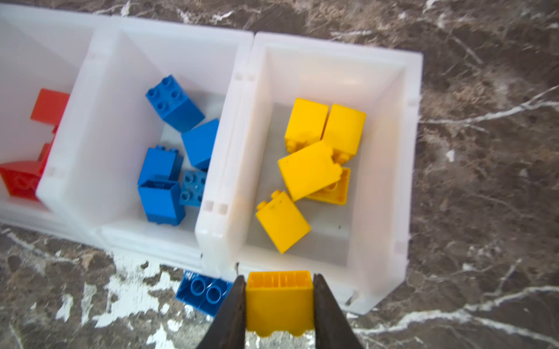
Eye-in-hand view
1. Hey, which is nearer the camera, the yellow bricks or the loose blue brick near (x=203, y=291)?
the yellow bricks
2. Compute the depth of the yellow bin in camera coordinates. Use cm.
12.6 cm
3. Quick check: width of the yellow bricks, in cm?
3.9 cm
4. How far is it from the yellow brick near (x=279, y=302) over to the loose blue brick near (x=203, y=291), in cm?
11.8 cm
